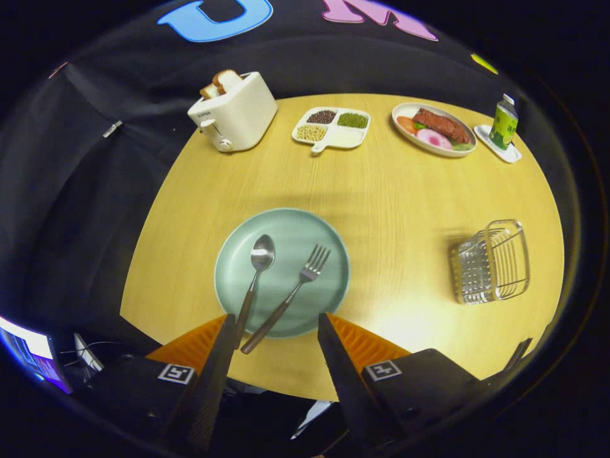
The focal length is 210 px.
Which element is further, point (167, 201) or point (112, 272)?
point (112, 272)

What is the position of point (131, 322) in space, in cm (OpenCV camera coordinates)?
(-42.0, 26.6, 32.8)

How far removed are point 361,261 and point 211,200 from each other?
33.5 centimetres

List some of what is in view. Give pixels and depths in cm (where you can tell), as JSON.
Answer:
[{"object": "silver wire cutlery holder", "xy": [492, 261]}, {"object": "dark handle", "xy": [255, 279], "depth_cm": 30.4}, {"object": "small white tray", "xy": [511, 155]}]

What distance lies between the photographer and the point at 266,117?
1.504 ft

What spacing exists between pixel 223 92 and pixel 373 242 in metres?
0.46

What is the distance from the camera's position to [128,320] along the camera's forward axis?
1.094ft

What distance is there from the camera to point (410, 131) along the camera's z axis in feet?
1.21

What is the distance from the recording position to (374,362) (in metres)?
0.08

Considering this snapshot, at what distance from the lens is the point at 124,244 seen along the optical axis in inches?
22.98

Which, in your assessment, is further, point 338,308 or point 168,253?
point 168,253

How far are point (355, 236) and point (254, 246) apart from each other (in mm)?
160

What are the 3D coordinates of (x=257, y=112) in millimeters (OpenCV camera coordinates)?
(-104, -322, 416)

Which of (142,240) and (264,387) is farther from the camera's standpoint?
(142,240)

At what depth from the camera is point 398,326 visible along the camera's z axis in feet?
0.76

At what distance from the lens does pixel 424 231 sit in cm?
28.4

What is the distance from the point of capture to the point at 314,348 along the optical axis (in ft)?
0.79

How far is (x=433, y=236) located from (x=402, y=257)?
0.210ft
